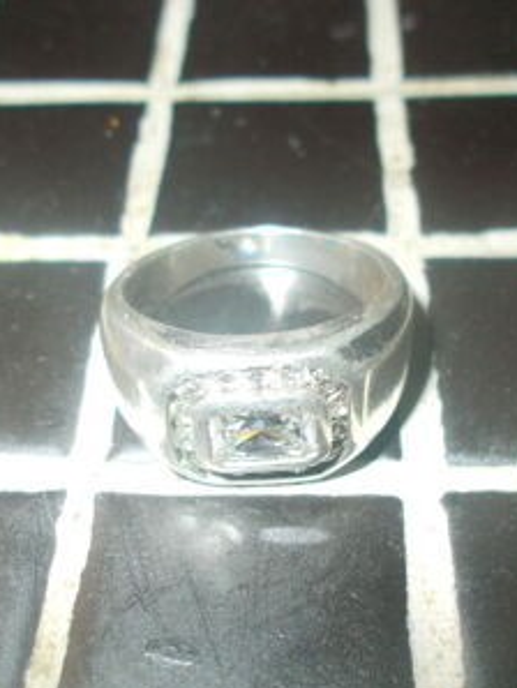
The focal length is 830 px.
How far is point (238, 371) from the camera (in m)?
0.056
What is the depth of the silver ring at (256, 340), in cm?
6.2
